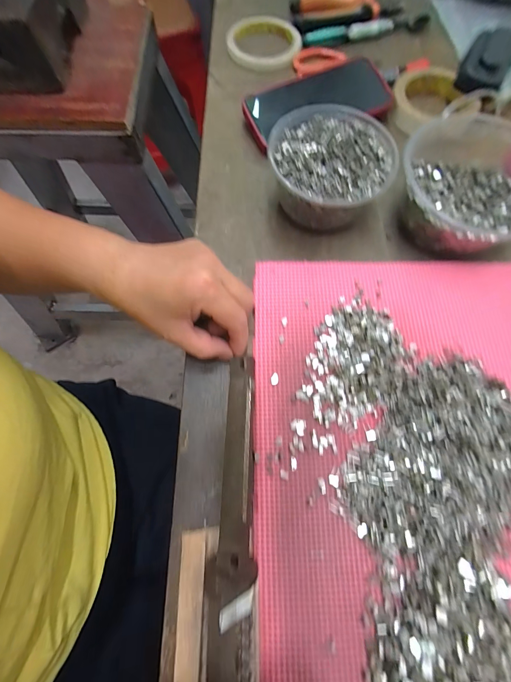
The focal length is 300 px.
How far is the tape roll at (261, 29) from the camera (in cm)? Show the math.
Edge pixels: (225, 43), (302, 43)
True span parallel to the image plane ≈ 10.5 cm
Span in the image = 302 - 225 = 77 px
Distance from the camera = focal length × true span / span in the image = 300 × 10.5 / 77 = 40.9 cm
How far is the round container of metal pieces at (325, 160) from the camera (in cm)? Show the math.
Edge pixels: (268, 160), (399, 160)
True span parallel to the image plane ≈ 12.5 cm
Span in the image = 399 - 268 = 131 px
Distance from the camera = focal length × true span / span in the image = 300 × 12.5 / 131 = 28.6 cm
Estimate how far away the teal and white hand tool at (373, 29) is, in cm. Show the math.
Edge pixels: (302, 41), (429, 20)
True span parallel to the image plane ≈ 17.7 cm
Span in the image = √((429 - 302)² + (41 - 20)²) = 129 px
Distance from the camera = focal length × true span / span in the image = 300 × 17.7 / 129 = 41.2 cm
